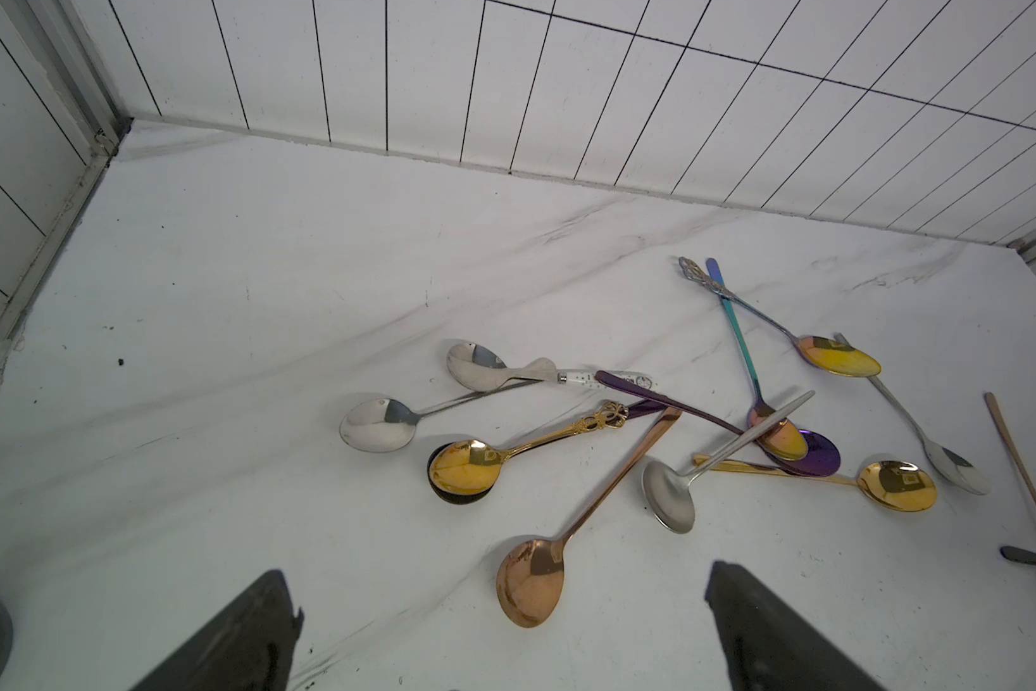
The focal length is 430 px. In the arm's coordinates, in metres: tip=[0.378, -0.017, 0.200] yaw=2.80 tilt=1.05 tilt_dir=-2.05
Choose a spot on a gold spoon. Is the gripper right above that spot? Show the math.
Gold spoon: pixel (528, 576)
Spot straight below the gripper: (419, 612)
Offset right in the picture ≈ 0.063 m
Offset up in the picture ≈ 0.018 m
Picture right, in the arm's axes = (cos(yaw), sin(yaw)) = (cos(2.80), sin(2.80)) = (-0.942, 0.335)
Picture up, in the arm's axes = (-sin(yaw), cos(yaw)) = (-0.335, -0.942)
Move = offset right · picture right + offset up · picture up = 0.063 · (-0.942, 0.335) + 0.018 · (-0.335, -0.942) = (-0.065, 0.004) m
Target = tip + move = (0.378, -0.017) + (-0.065, 0.004) = (0.313, -0.013) m
Length of the move = √((-0.065)² + 0.004²) = 0.065 m
Lined up (within 0.02 m)? 0.065 ≥ 0.02, so no
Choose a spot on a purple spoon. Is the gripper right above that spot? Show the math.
Purple spoon: pixel (823, 460)
Spot straight below the gripper: (419, 612)
Offset right in the picture ≈ 0.312 m
Offset up in the picture ≈ 0.100 m
Picture right, in the arm's axes = (cos(yaw), sin(yaw)) = (cos(2.80), sin(2.80)) = (-0.942, 0.335)
Picture up, in the arm's axes = (-sin(yaw), cos(yaw)) = (-0.335, -0.942)
Move = offset right · picture right + offset up · picture up = 0.312 · (-0.942, 0.335) + 0.100 · (-0.335, -0.942) = (-0.327, 0.010) m
Target = tip + move = (0.378, -0.017) + (-0.327, 0.010) = (0.051, -0.007) m
Length of the move = √((-0.327)² + 0.010²) = 0.327 m
Lined up (within 0.02 m)? 0.327 ≥ 0.02, so no
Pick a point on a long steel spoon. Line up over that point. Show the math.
Long steel spoon: pixel (831, 355)
Spot straight below the gripper: (419, 612)
Offset right in the picture ≈ 0.364 m
Offset up in the picture ≈ 0.197 m
Picture right, in the arm's axes = (cos(yaw), sin(yaw)) = (cos(2.80), sin(2.80)) = (-0.942, 0.335)
Picture up, in the arm's axes = (-sin(yaw), cos(yaw)) = (-0.335, -0.942)
Move = offset right · picture right + offset up · picture up = 0.364 · (-0.942, 0.335) + 0.197 · (-0.335, -0.942) = (-0.409, -0.064) m
Target = tip + move = (0.378, -0.017) + (-0.409, -0.064) = (-0.031, -0.081) m
Length of the move = √((-0.409)² + (-0.064)²) = 0.414 m
Lined up to begin with (within 0.02 m)? 0.414 ≥ 0.02, so no
